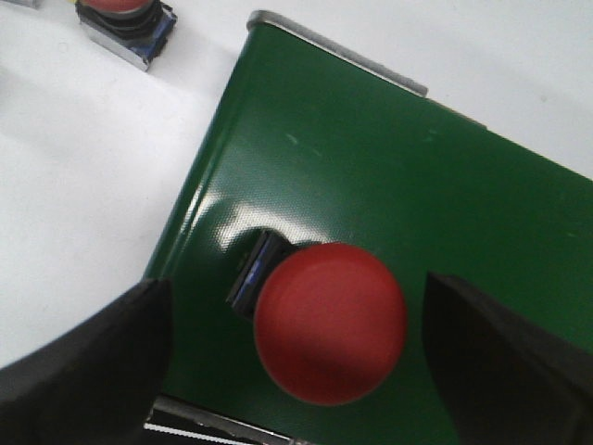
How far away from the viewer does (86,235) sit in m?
0.23

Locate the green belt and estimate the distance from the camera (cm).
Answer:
(372, 158), 19.2 cm

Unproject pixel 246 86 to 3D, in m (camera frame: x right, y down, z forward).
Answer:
(-0.020, -0.047, 0.184)

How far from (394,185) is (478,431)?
0.377ft

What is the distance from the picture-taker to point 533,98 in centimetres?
28.6

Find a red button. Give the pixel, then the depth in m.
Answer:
(331,322), 0.117 m

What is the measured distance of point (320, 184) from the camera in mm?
187

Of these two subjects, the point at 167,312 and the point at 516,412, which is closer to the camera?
the point at 516,412

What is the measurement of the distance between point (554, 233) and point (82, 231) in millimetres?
227

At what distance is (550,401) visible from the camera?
0.07 metres

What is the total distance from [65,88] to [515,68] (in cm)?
26.1

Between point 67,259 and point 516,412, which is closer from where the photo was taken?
point 516,412

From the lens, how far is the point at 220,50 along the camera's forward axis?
9.89 inches

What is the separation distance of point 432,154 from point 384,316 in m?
0.10

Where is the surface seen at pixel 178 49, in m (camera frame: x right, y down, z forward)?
(-0.064, -0.082, 0.247)

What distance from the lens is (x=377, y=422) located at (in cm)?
18.8

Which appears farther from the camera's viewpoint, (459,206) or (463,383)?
(459,206)

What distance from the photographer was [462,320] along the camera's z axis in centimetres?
10.0

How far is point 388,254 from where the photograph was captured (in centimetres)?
19.2
